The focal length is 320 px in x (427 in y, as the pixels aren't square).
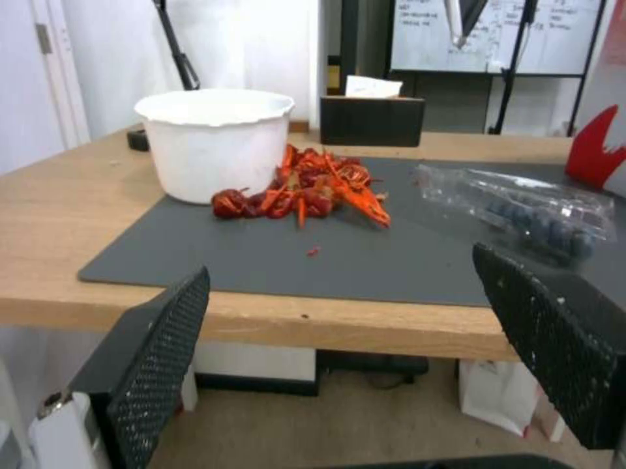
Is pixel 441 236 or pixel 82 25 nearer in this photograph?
pixel 441 236

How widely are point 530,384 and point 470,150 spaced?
27.00 inches

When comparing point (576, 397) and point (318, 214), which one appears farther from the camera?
point (318, 214)

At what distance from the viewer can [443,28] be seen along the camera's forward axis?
225.3 cm

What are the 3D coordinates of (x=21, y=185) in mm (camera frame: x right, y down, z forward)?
(-461, -62, 507)

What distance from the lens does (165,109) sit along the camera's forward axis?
524 mm

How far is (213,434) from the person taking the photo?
1060mm

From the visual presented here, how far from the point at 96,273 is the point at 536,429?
4.452ft

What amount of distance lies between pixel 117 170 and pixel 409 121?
591mm

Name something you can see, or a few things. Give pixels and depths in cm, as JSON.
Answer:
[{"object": "takeout container", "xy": [532, 219], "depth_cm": 34.4}, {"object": "big white bowl", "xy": [215, 150], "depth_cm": 40.8}]

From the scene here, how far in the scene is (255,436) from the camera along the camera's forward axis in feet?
3.48

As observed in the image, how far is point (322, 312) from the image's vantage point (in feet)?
0.92

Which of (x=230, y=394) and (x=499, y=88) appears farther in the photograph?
(x=499, y=88)

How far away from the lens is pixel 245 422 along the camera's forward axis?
109.6 cm

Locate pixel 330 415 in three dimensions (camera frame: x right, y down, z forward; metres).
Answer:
(0.076, 0.478, 1.128)

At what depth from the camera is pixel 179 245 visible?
0.36m

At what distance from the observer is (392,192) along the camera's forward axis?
0.49 m

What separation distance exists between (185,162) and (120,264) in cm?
13.4
